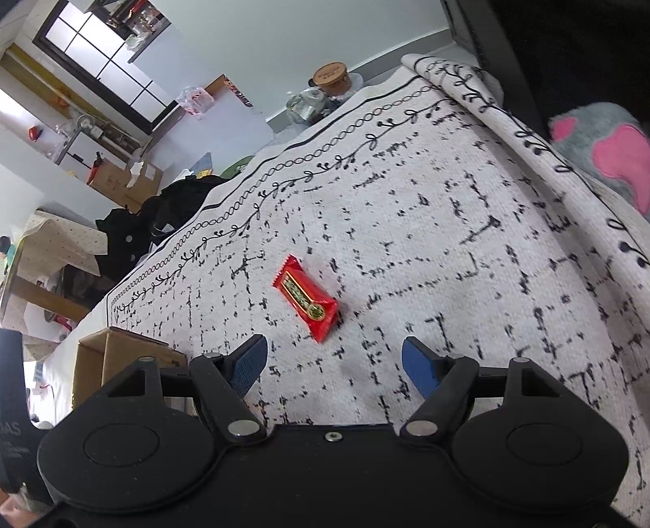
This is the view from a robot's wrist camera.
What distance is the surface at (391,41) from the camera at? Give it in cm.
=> roughly 99.2 cm
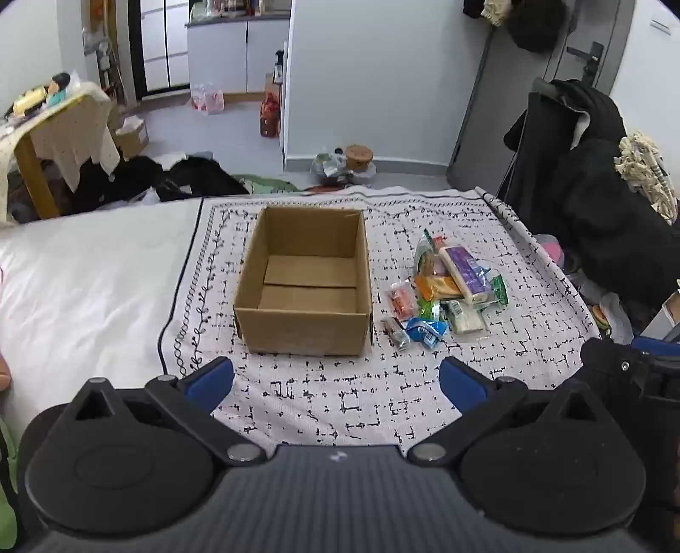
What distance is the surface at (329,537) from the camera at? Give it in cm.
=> roughly 3.8 cm
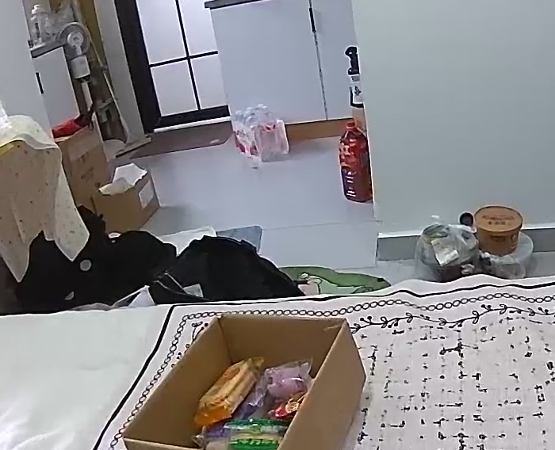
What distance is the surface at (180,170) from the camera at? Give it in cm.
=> roughly 297.8 cm
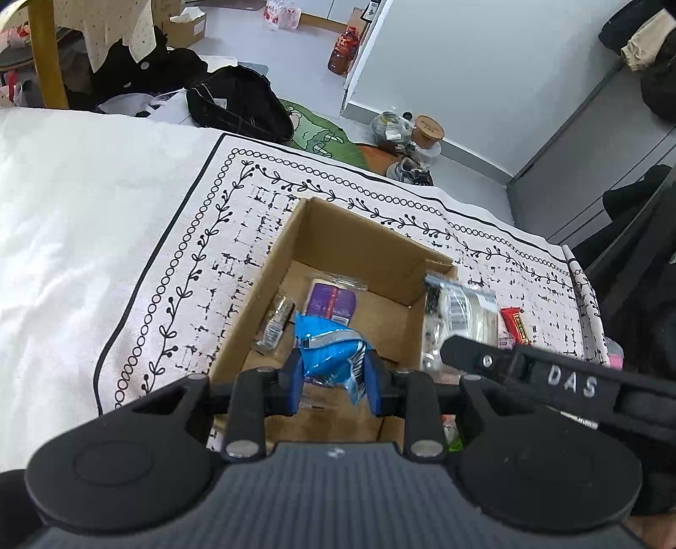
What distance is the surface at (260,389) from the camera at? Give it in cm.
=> roughly 8.7 cm
